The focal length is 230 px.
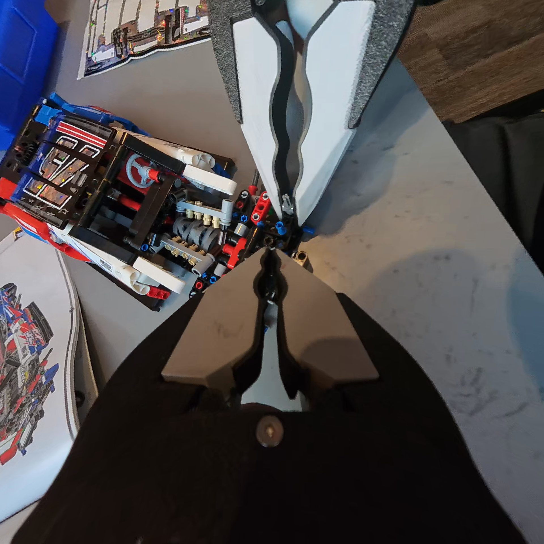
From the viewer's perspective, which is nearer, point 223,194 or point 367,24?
point 367,24

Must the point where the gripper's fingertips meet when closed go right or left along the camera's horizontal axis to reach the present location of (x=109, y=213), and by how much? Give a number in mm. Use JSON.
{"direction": "left", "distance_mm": 117}

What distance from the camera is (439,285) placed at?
14.6 cm

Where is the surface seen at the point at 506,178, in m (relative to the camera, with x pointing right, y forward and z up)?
(0.229, 0.223, 0.092)

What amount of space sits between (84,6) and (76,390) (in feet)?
1.563

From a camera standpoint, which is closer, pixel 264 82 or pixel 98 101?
pixel 264 82

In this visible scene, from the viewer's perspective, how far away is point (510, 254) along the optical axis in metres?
0.140

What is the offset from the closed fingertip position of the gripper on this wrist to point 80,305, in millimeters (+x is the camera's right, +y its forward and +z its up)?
(-181, 64, -47)

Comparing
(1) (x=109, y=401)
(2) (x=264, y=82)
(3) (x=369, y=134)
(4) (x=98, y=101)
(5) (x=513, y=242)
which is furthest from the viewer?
(4) (x=98, y=101)

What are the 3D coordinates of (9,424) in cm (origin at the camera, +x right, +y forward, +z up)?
(-19.9, 17.4, -11.6)

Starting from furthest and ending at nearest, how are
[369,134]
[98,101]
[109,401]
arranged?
[98,101]
[369,134]
[109,401]

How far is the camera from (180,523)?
38mm

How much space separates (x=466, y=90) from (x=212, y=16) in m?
1.169

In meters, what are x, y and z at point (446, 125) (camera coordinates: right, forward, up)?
(0.205, 0.269, 0.173)

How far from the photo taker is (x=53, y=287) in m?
0.226

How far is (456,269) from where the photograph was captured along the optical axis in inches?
5.73

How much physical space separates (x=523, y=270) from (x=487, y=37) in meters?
1.306

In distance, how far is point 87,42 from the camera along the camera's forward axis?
0.289 m

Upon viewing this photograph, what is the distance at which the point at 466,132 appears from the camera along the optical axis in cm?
25.5

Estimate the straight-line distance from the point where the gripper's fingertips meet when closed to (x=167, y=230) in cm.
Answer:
8.0

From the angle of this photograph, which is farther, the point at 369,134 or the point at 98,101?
the point at 98,101

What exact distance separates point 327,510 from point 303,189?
0.429 ft

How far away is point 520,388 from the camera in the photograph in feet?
0.415

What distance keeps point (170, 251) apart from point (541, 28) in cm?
148.1

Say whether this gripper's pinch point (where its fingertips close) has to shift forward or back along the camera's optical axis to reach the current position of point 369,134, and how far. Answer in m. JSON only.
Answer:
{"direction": "forward", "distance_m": 0.024}

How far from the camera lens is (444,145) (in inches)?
6.35

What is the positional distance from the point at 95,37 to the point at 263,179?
1.135ft
